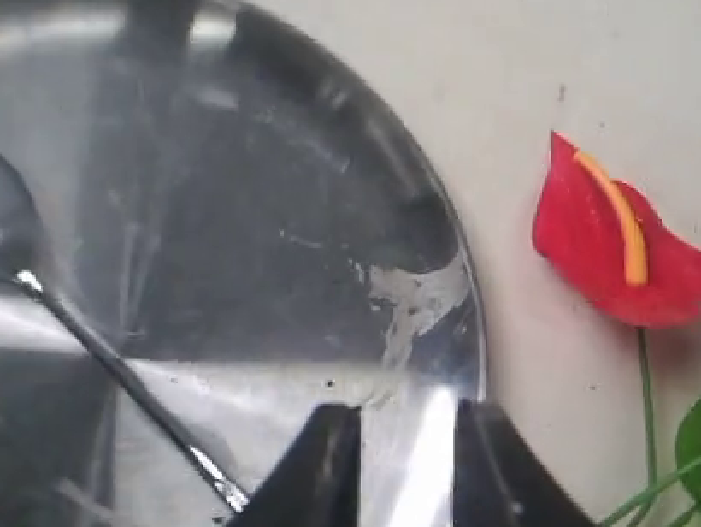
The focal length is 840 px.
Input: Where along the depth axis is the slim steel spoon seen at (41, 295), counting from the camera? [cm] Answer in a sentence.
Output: The depth of the slim steel spoon seen at (41, 295) is 28.6 centimetres.
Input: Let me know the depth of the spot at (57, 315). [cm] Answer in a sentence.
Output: The spot at (57, 315) lies at roughly 28.8 centimetres from the camera.
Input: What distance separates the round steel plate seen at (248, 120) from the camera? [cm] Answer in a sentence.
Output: From where the picture was taken, the round steel plate seen at (248, 120) is about 30.8 centimetres away.
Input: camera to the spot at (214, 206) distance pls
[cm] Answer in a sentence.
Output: Looking through the camera, the spot at (214, 206) is about 30.4 centimetres away.
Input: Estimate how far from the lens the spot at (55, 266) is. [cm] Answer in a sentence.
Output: From the lens, the spot at (55, 266) is about 28.8 centimetres away.
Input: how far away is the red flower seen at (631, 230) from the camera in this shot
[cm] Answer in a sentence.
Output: The red flower seen at (631, 230) sits 32.7 centimetres from the camera.
